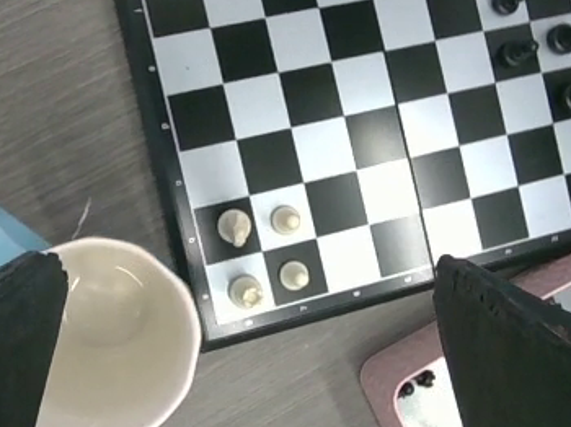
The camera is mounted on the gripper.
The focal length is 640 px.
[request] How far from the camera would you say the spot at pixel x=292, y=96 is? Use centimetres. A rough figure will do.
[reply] 36cm
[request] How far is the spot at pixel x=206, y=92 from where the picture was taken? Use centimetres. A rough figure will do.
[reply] 35cm
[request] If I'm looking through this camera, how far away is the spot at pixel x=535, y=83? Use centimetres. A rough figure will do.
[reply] 39cm
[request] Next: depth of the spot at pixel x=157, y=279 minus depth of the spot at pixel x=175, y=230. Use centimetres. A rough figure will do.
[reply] -8cm
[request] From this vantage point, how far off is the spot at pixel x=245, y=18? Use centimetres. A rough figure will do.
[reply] 35cm
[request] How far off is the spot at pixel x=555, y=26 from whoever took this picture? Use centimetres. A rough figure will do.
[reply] 39cm
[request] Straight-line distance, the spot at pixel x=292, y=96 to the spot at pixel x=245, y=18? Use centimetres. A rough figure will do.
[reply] 5cm
